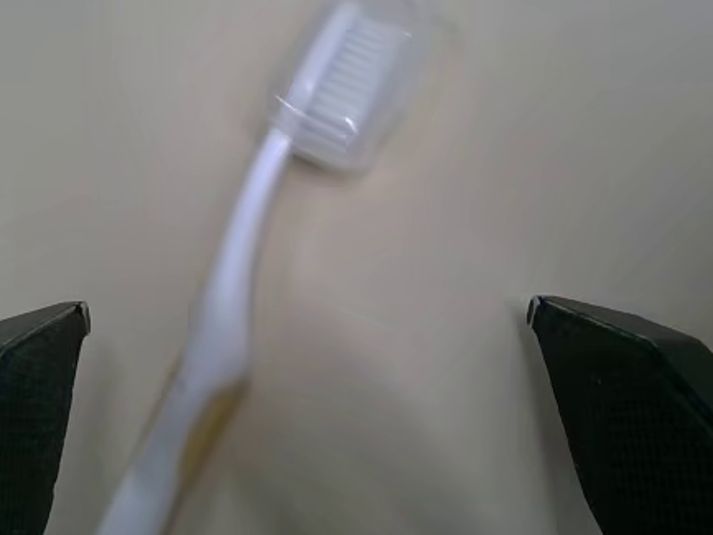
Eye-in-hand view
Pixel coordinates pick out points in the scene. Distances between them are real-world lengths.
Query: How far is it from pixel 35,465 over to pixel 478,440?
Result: about 6.6cm
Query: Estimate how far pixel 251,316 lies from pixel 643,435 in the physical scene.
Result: about 6.1cm
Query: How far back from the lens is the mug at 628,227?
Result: I'd need a view that shows the mug, and this one doesn't.
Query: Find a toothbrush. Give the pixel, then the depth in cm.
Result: 236,242, 11.1cm
